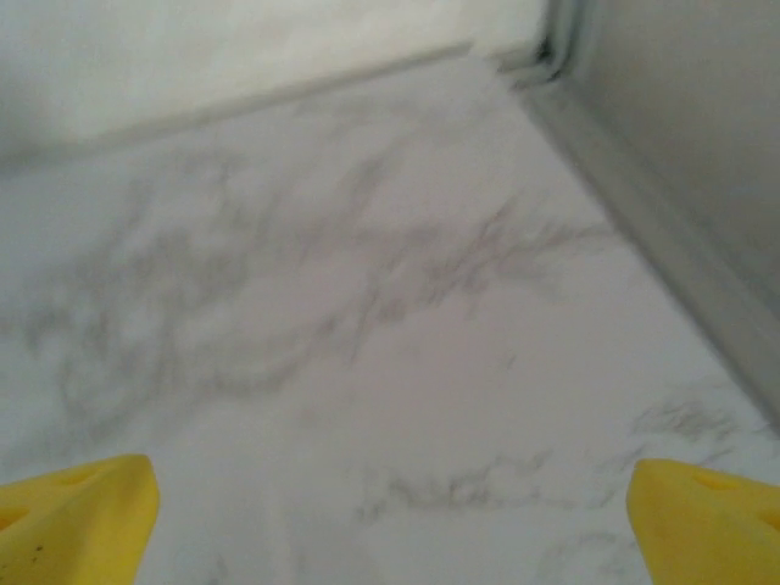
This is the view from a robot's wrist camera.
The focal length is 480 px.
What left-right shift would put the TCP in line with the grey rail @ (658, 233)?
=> Right: 181 mm
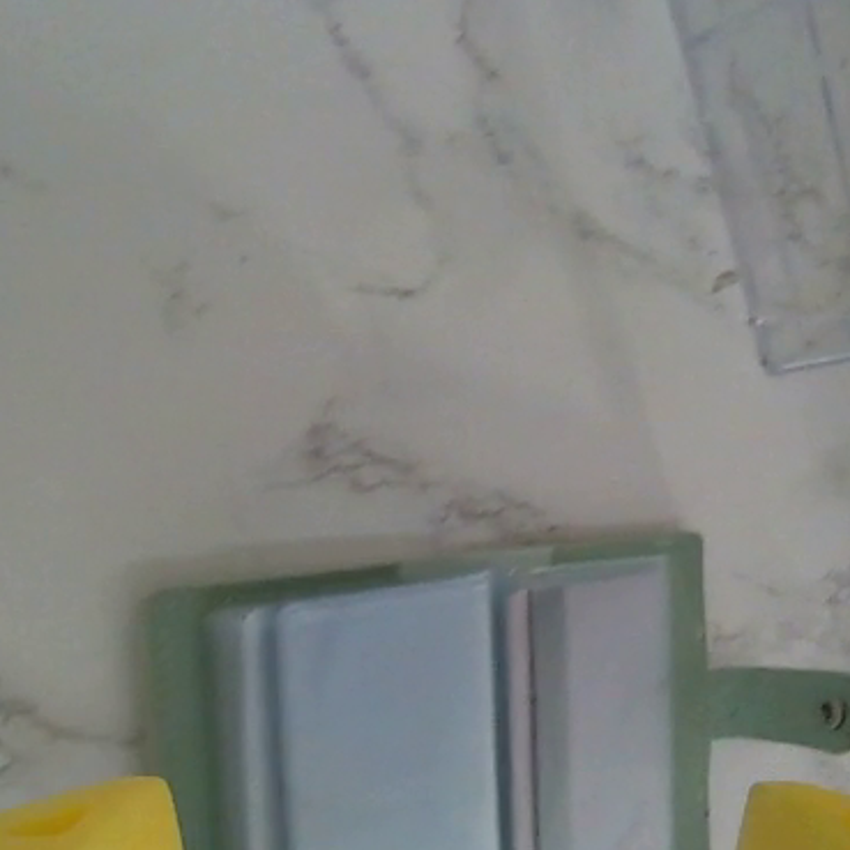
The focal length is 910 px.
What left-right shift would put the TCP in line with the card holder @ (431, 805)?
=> Left: 6 mm
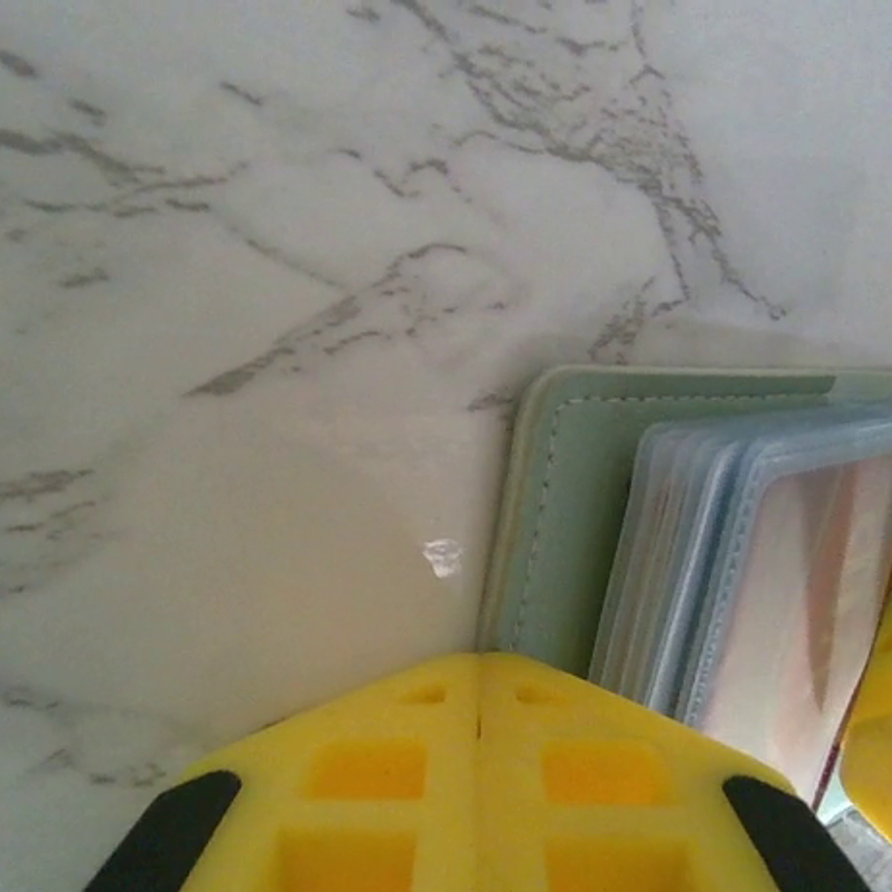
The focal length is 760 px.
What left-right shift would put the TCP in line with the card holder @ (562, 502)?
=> Right: 9 mm
